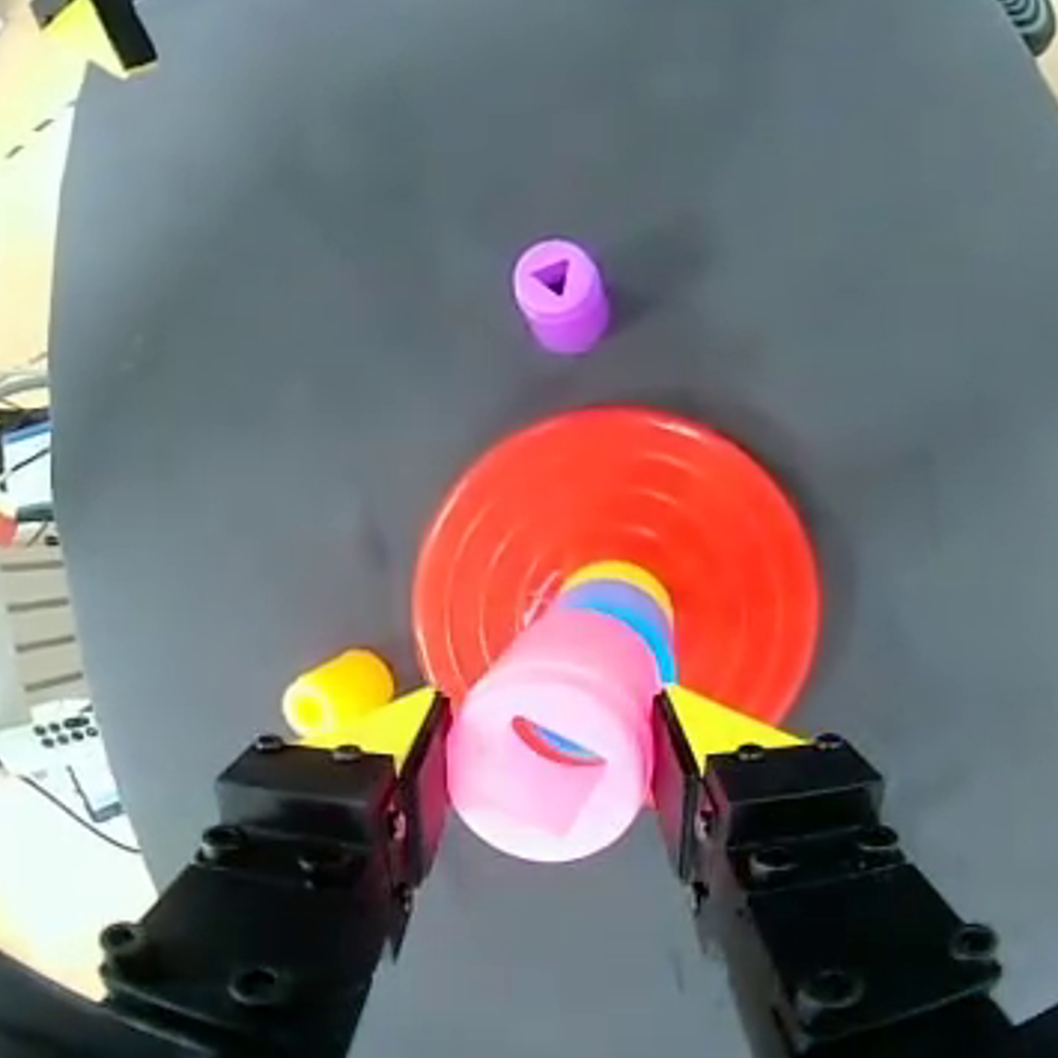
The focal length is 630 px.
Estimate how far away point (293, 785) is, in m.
0.074
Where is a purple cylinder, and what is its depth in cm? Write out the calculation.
Pixel: (558, 278)
Endpoints: (523, 315), (600, 276)
Apparent size = sqrt((600 - 523)^2 + (315 - 276)^2) = 86 px
True size ≈ 3.2 cm
Depth = focal length * true size / apparent size = 630 * 3.2 / 86 = 23.4 cm
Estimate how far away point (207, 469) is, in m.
0.296
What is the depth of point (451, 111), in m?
0.291
